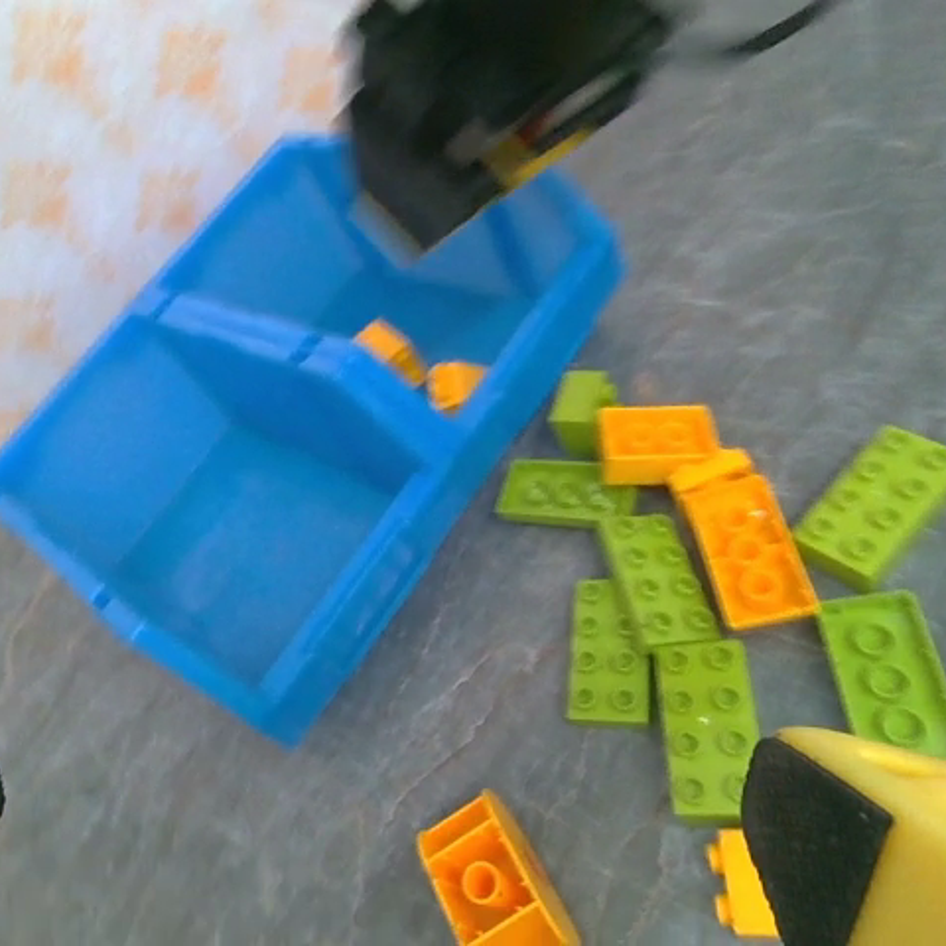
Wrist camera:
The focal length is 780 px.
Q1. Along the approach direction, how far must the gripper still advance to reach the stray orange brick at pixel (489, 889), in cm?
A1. Approximately 11.4cm.

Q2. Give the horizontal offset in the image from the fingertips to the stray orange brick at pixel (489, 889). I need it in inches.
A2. 1.7in to the right, roughly.

